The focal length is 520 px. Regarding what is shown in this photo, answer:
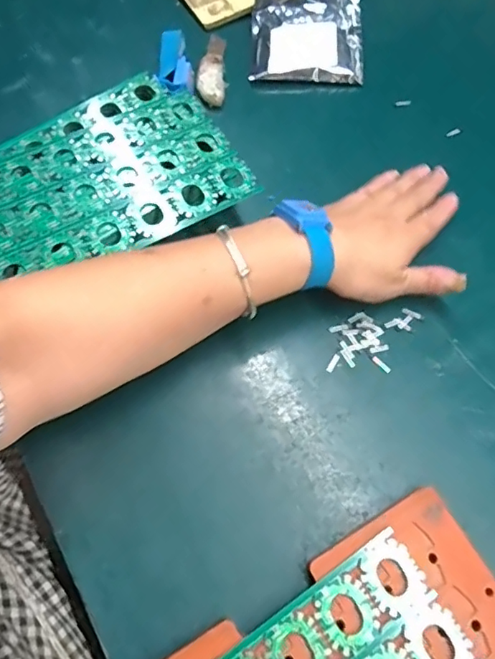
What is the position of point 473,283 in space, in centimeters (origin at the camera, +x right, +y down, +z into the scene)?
(18.4, -3.8, 42.2)

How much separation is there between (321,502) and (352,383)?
0.279 ft

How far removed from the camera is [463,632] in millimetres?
315

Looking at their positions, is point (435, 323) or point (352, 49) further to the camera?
point (352, 49)

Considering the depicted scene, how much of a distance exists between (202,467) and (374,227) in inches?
8.36

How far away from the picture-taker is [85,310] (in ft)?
0.98

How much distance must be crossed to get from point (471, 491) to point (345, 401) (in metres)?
0.10

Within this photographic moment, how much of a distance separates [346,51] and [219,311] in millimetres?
341

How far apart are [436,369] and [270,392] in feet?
0.41

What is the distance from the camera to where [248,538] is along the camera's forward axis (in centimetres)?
35.0

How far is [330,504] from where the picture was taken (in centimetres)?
35.6

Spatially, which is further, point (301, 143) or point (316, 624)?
point (301, 143)

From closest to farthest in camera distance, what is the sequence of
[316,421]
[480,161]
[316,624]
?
[316,624]
[316,421]
[480,161]

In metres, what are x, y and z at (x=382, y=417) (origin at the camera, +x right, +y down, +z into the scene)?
(0.096, 0.062, 0.379)

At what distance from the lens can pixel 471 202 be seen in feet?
1.49

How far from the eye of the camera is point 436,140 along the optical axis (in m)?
0.48

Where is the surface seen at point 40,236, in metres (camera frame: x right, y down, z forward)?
(-0.147, -0.067, 0.362)

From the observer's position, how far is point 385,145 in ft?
1.57

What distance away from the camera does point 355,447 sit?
370mm

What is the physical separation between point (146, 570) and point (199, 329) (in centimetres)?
15.3

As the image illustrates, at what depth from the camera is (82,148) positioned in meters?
0.40

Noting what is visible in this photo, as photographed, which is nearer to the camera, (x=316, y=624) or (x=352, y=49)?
(x=316, y=624)

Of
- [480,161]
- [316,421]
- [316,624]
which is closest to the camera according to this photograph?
[316,624]
